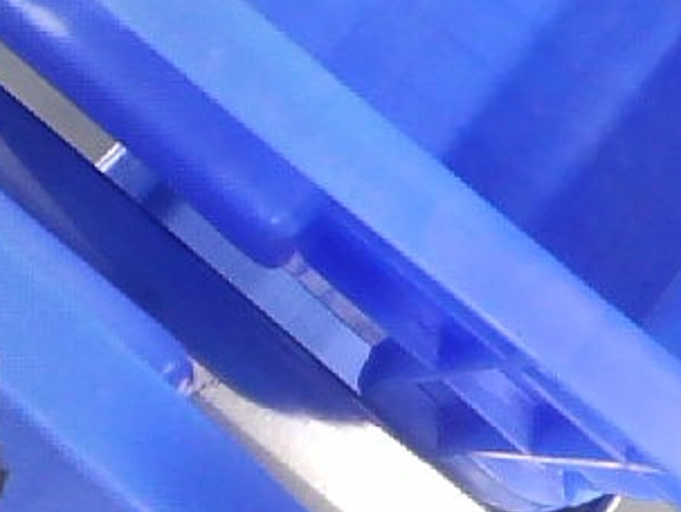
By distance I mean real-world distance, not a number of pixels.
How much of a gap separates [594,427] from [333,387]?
0.471 feet

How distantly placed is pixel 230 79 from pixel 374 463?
0.546 ft

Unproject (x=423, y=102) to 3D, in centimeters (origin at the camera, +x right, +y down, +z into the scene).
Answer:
(2.7, -5.0, 35.2)

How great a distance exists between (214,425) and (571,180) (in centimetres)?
21.6

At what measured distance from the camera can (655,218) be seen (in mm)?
352

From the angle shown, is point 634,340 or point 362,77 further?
point 362,77

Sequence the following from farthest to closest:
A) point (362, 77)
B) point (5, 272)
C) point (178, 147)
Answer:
point (362, 77) → point (178, 147) → point (5, 272)

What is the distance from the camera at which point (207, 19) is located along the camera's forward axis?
175 mm

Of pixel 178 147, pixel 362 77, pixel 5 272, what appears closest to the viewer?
pixel 5 272

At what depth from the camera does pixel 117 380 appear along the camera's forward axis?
6.35 inches

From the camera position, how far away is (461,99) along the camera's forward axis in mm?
354

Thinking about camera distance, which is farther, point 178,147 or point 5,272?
point 178,147

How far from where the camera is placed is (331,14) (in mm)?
354

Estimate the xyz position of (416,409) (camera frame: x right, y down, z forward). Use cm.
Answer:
(2.1, 4.2, 31.2)

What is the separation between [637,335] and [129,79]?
9.2cm

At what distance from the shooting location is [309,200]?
18.2 centimetres

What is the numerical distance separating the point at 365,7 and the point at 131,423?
225 millimetres

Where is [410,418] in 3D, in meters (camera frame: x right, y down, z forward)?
(0.020, 0.046, 0.317)

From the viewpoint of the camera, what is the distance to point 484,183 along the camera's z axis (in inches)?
13.73

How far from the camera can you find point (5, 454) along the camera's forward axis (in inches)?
12.04

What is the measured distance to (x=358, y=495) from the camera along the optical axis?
12.28 inches
